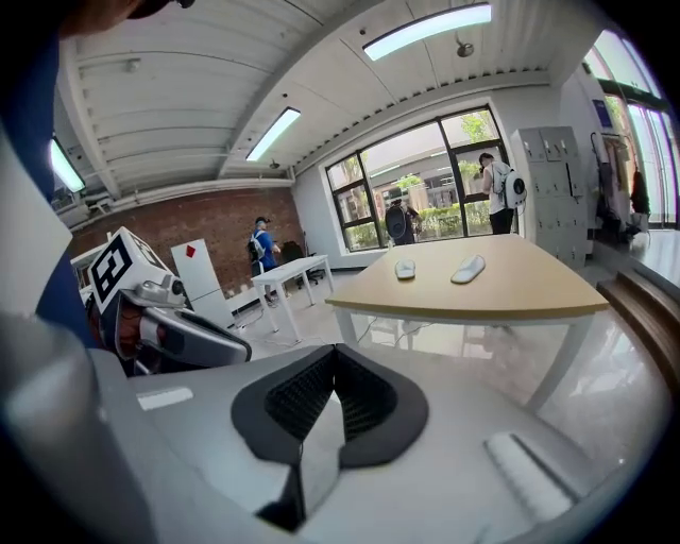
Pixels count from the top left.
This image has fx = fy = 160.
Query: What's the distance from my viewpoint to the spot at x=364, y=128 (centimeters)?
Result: About 216.9 cm.
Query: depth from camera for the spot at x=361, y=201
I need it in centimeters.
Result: About 313.7 cm.
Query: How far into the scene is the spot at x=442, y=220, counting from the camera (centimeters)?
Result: About 243.7 cm.
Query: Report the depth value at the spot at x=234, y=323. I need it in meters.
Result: About 2.160 m.
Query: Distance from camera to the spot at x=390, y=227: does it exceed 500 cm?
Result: No.
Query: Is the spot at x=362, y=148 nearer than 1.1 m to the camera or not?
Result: No.
